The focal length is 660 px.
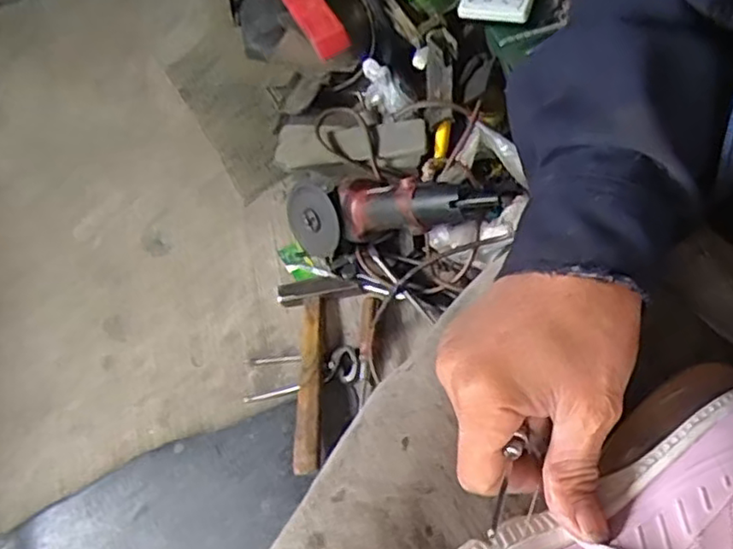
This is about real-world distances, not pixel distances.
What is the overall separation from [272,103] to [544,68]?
680 mm

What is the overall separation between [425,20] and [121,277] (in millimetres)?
496

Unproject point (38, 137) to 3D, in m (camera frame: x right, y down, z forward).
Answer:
(-0.427, -0.176, 1.002)

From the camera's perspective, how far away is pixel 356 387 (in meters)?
0.788

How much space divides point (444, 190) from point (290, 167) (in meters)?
0.228

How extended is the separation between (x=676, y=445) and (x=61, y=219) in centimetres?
88.9

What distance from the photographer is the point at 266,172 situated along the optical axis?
3.101 ft

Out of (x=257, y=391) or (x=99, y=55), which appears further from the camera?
(x=99, y=55)

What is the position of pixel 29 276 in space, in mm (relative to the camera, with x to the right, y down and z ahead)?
(-428, 8, 959)

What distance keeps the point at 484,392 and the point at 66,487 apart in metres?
0.712

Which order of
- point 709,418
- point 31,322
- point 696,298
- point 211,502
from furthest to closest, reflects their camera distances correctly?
1. point 31,322
2. point 211,502
3. point 696,298
4. point 709,418

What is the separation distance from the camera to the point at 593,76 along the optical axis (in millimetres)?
287

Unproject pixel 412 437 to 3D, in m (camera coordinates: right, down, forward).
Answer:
(0.023, 0.081, 0.322)

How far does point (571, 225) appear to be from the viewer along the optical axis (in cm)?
27.7

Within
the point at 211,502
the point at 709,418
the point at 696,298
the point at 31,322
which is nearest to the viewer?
the point at 709,418

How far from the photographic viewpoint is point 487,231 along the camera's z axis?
29.83 inches

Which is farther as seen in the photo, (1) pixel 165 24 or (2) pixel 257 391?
(1) pixel 165 24

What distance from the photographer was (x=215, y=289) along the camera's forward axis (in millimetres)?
896

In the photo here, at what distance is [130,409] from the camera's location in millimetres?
851

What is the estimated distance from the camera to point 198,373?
2.800 feet

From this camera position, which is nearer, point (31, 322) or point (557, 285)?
point (557, 285)

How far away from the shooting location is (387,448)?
324mm

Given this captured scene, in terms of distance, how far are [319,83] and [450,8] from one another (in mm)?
199
